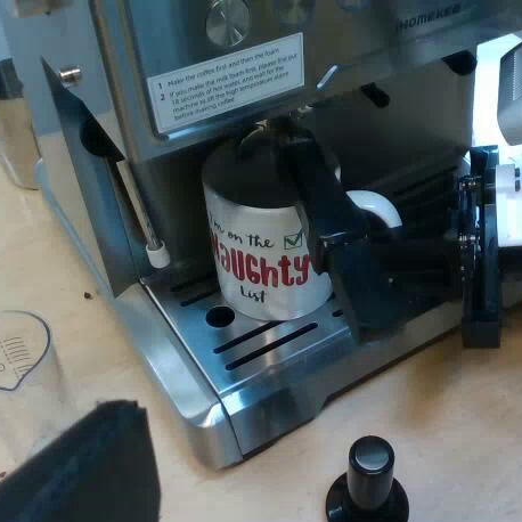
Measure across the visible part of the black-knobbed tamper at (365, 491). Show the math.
Actual span: about 4.5 cm
Endpoints: (328, 491), (404, 491)
Span in the image = 404 - 328 = 76 px
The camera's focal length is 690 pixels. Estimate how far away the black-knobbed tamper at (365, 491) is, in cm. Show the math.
Distance = focal length * actual span / span in the image = 690 * 4.5 / 76 = 40.9 cm
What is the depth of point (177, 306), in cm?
45.2
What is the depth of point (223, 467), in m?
0.435
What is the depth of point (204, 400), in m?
0.407
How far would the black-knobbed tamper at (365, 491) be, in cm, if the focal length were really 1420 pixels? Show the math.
Distance = focal length * actual span / span in the image = 1420 * 4.5 / 76 = 84.1 cm
